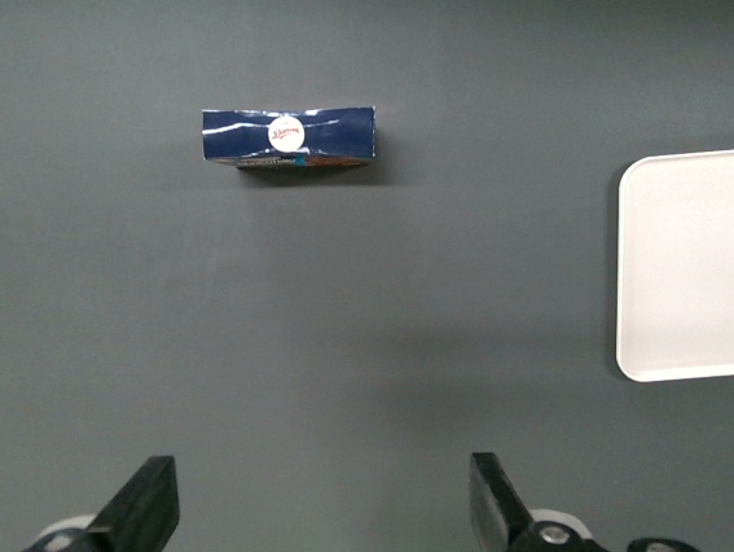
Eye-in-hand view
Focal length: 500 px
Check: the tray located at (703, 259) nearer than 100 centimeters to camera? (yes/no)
Yes
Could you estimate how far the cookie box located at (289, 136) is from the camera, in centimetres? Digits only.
44.6
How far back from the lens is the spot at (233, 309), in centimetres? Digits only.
57.8
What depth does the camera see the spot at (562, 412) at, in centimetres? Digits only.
61.5
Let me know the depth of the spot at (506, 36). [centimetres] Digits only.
54.4
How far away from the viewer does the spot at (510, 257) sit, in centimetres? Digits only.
58.0
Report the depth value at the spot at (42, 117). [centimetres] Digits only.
53.4
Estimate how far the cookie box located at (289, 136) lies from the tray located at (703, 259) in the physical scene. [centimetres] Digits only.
49.1
